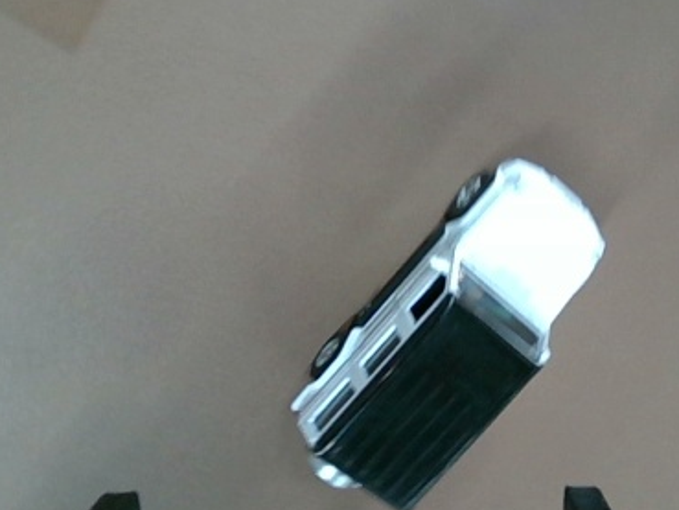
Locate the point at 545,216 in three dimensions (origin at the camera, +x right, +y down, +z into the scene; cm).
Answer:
(7.0, -1.3, 23.8)

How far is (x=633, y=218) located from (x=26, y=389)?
0.781 ft

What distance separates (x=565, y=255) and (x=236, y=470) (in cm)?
15.3

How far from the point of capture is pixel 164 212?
25.8 cm

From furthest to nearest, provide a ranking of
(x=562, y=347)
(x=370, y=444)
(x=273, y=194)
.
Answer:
(x=562, y=347), (x=273, y=194), (x=370, y=444)

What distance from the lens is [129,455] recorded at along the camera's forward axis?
0.282 metres

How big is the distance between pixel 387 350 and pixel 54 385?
0.126 m

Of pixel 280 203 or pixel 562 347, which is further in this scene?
pixel 562 347

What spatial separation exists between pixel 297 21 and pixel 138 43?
0.174ft

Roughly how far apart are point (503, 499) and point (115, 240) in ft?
0.621

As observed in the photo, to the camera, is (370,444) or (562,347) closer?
(370,444)

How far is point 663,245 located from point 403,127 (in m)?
0.116

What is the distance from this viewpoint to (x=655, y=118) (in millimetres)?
261

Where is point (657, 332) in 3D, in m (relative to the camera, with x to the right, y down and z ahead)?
(0.132, 0.032, 0.285)

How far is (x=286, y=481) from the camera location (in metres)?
0.290

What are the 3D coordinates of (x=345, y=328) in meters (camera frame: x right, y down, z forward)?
(0.003, 0.028, 0.273)

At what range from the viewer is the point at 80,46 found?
0.241m

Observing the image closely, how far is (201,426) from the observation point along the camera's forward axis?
28.1 cm

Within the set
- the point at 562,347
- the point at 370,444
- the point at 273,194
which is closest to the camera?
the point at 370,444

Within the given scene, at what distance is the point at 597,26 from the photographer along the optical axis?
0.821 ft

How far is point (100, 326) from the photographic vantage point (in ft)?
0.878

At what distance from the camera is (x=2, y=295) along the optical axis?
0.262m

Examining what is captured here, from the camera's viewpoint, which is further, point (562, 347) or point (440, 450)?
point (562, 347)
